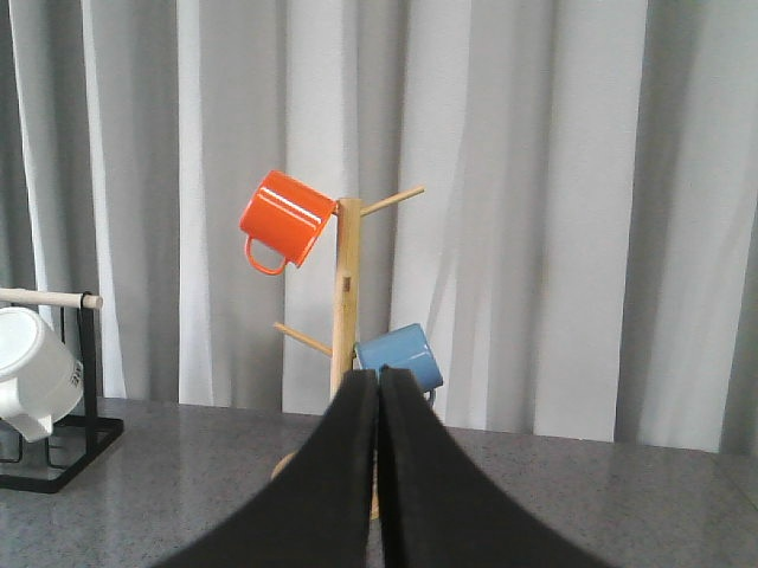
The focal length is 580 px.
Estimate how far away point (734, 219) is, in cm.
63.2
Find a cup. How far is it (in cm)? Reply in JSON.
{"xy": [40, 373], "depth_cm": 52.8}
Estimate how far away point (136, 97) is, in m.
0.694
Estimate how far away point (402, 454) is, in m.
0.080
